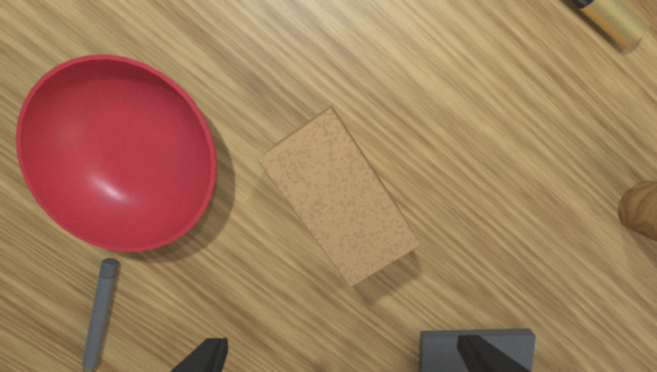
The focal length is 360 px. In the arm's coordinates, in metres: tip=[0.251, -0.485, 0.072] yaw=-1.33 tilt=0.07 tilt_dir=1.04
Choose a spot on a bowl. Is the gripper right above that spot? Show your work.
Bowl: at (115, 153)
Going straight down, the gripper lands at: (339, 241)
Offset right in the image ≈ -0.169 m
Offset up in the image ≈ 0.032 m
Image right, in the arm's axes = (cos(yaw), sin(yaw)) = (cos(-1.33), sin(-1.33)) = (0.238, -0.971)
Image up, in the arm's axes = (-sin(yaw), cos(yaw)) = (0.971, 0.238)
Move = offset right × image right + offset up × image up = -0.169 × (0.238, -0.971) + 0.032 × (0.971, 0.238) = (-0.009, 0.172) m
New position = tip + move = (0.251, -0.485) + (-0.009, 0.172) = (0.242, -0.313) m
Distance to move = √((-0.009)² + 0.172²) = 0.172 m
Lined up (within 0.02 m)? 0.172 ≥ 0.02, so no
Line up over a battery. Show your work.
Battery: at (615, 18)
Going straight down, the gripper lands at: (339, 241)
Offset right in the image ≈ 0.179 m
Offset up in the image ≈ 0.130 m
Image right, in the arm's axes = (cos(yaw), sin(yaw)) = (cos(-1.33), sin(-1.33)) = (0.238, -0.971)
Image up, in the arm's axes = (-sin(yaw), cos(yaw)) = (0.971, 0.238)
Move = offset right × image right + offset up × image up = 0.179 × (0.238, -0.971) + 0.130 × (0.971, 0.238) = (0.169, -0.143) m
New position = tip + move = (0.251, -0.485) + (0.169, -0.143) = (0.420, -0.628) m
Distance to move = √(0.169² + (-0.143)²) = 0.221 m
Lined up already (within 0.02 m)? 0.221 ≥ 0.02, so no
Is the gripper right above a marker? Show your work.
Marker: at (99, 313)
Going straight down, the gripper lands at: (339, 241)
Offset right in the image ≈ -0.195 m
Offset up in the image ≈ -0.100 m
Image right, in the arm's axes = (cos(yaw), sin(yaw)) = (cos(-1.33), sin(-1.33)) = (0.238, -0.971)
Image up, in the arm's axes = (-sin(yaw), cos(yaw)) = (0.971, 0.238)
Move = offset right × image right + offset up × image up = -0.195 × (0.238, -0.971) + (-0.100) × (0.971, 0.238) = (-0.144, 0.166) m
New position = tip + move = (0.251, -0.485) + (-0.144, 0.166) = (0.107, -0.319) m
Distance to move = √((-0.144)² + 0.166²) = 0.220 m
Lined up (within 0.02 m)? 0.220 ≥ 0.02, so no
